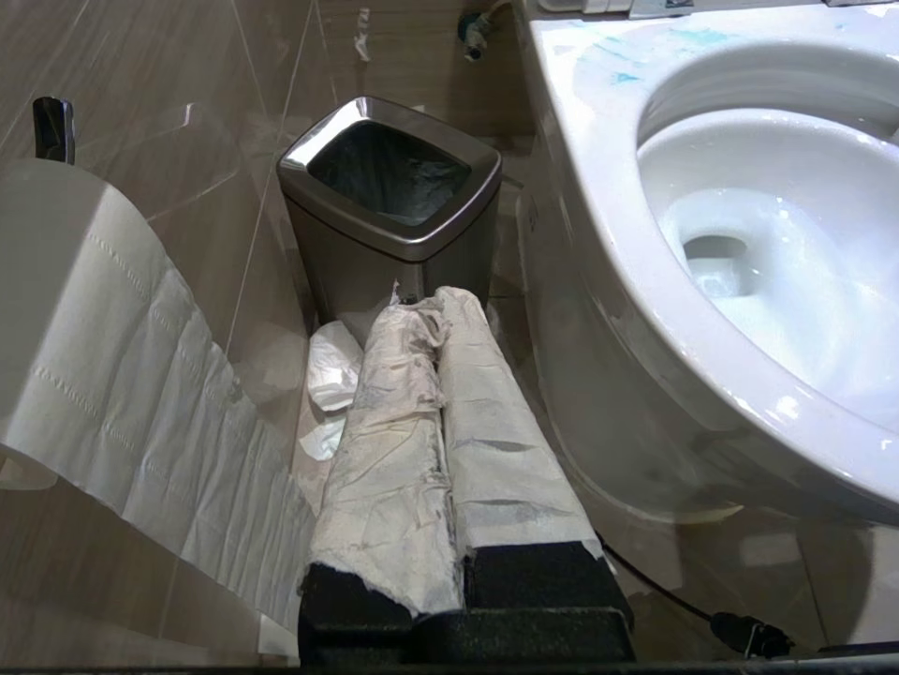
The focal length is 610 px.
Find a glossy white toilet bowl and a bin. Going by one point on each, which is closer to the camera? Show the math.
Glossy white toilet bowl: at (744, 223), depth ≈ 61.4 cm
Bin: at (390, 179), depth ≈ 76.5 cm
Compare the depths: 61.4 < 76.5
Closer: glossy white toilet bowl
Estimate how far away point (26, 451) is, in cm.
17.7
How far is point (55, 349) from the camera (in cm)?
19.0
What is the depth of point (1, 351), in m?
0.179
